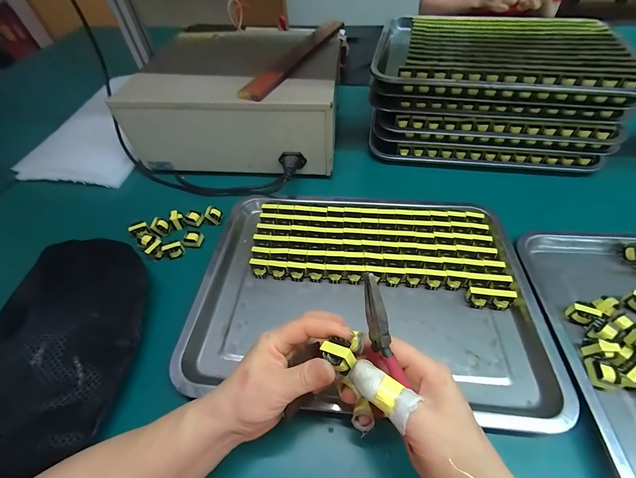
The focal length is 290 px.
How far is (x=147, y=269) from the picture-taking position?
0.371 meters

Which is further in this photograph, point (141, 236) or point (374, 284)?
point (141, 236)

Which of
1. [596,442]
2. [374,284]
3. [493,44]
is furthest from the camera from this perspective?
[493,44]

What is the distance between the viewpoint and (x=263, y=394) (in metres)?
0.214

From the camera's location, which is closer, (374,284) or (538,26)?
(374,284)

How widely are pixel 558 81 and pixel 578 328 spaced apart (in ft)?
1.103

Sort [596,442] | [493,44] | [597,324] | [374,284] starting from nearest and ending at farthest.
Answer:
[374,284] → [596,442] → [597,324] → [493,44]

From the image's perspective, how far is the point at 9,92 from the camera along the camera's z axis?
732 millimetres

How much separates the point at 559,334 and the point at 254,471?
0.330 m

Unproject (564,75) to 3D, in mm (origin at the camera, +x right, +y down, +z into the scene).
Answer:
(343, -227, 405)

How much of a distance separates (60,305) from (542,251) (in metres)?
0.575

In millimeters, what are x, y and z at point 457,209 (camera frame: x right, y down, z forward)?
(203, -43, 424)

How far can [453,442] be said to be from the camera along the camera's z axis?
6.86 inches

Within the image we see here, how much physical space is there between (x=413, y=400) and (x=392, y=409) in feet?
0.048

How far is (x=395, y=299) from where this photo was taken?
1.185 ft

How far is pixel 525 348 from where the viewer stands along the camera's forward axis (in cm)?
31.1

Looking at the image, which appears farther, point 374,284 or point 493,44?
point 493,44

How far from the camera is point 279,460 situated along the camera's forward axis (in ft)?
0.861

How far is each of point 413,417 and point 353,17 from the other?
2.456m

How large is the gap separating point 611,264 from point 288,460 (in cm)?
46.5

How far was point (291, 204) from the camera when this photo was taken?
447 millimetres

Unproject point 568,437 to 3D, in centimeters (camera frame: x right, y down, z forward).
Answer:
(21.6, 17.0, 25.0)

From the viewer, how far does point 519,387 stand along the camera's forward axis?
0.952 feet
